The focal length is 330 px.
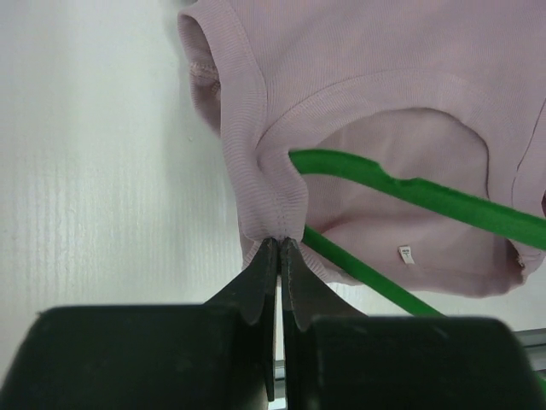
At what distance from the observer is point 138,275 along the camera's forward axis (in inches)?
9.08

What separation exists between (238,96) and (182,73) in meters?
0.073

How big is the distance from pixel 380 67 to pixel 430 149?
0.083 m

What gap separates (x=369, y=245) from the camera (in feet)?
0.804

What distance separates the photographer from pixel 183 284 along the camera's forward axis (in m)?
0.238

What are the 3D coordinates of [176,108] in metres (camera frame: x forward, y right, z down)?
(0.229, -0.070, -0.067)

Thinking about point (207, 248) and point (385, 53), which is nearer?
point (385, 53)

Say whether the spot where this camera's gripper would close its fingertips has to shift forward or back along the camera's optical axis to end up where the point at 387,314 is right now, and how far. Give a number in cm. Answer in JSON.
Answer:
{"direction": "back", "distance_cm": 11.6}

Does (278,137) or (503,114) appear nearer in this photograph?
(278,137)

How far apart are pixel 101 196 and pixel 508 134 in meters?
0.303

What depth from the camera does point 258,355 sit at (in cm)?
5.1

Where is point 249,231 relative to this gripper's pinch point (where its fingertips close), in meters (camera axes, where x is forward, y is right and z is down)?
(0.008, -0.014, -0.007)

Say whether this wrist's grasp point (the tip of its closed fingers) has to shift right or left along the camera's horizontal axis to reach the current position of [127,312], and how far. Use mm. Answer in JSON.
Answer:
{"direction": "left", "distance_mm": 16}

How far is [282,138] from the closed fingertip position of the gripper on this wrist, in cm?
6.7

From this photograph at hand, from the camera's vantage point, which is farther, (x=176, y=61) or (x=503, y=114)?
(x=503, y=114)

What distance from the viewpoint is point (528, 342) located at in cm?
31.1

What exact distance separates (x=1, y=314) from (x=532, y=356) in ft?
1.435

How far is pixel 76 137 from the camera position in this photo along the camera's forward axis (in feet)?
0.711

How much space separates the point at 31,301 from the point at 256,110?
192 millimetres

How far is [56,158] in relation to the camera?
0.705 feet

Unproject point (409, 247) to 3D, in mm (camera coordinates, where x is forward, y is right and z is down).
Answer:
(255, 101, 32)

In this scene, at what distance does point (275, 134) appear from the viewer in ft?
0.607

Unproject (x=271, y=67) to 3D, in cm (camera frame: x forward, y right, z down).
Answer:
(18.7, -0.3, -7.8)

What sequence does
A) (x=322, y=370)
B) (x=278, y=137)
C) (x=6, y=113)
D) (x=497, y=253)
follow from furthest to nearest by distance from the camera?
1. (x=497, y=253)
2. (x=6, y=113)
3. (x=278, y=137)
4. (x=322, y=370)

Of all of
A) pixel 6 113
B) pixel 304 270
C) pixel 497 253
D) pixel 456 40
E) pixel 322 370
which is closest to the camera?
pixel 322 370

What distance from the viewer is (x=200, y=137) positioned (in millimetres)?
234

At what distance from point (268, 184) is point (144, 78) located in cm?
12.8
